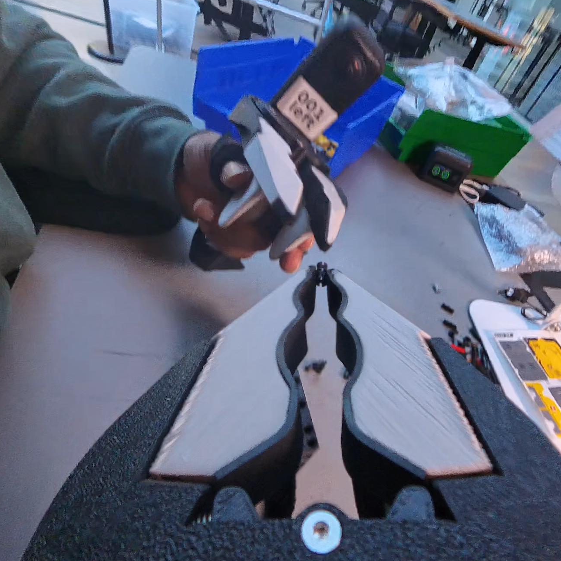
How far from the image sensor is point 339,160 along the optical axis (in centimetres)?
48.2

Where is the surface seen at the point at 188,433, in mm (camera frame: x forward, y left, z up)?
(71, 18, -31)

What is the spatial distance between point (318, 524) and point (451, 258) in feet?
1.580

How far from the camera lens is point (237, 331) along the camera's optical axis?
10.0 centimetres

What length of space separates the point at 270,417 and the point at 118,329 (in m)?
0.245

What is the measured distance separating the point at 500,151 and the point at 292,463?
793 mm

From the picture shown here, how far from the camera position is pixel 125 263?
33.5cm

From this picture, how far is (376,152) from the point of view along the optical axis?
0.650m

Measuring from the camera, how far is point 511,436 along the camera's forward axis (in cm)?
6.3

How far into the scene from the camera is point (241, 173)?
22.1cm

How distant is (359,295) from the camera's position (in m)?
0.113

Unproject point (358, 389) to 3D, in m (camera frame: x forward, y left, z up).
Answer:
(0.077, -0.018, -0.025)

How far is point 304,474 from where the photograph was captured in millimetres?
233

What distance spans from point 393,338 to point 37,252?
0.326m

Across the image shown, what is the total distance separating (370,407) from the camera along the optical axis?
0.237ft

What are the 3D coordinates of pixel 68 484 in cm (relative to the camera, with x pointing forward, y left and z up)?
(6.5, 3.7, -3.7)
